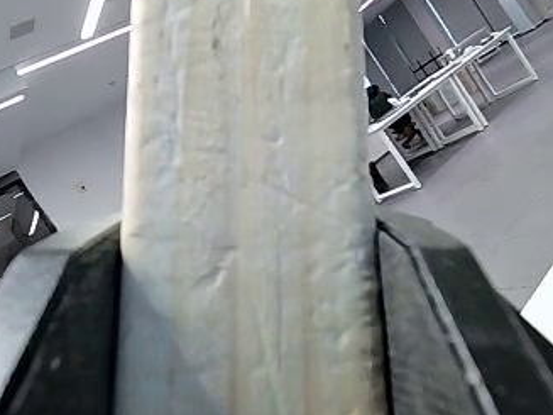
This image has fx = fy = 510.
- depth of point (0, 365)
[centimetres]
- 5.6 cm
- Camera-to-point (251, 92) range? [centimetres]
- 8.2 cm
- Where along the depth axis is point (104, 412), counting from the camera? [centimetres]
- 7.0 cm
- What's the distance between point (127, 346) and point (104, 412)? [centimetres]
- 0.9 cm
- what's the real distance point (24, 276) to point (0, 365)
[centimetres]
- 1.3 cm
- I'd like to know the distance between point (251, 92) and point (29, 287). [centimetres]
- 4.3 cm
- What is the depth value of point (247, 341)? [centimetres]
- 7.3 cm
- how far away is point (24, 276) from the camera in this shot
[centimetres]
- 6.5 cm
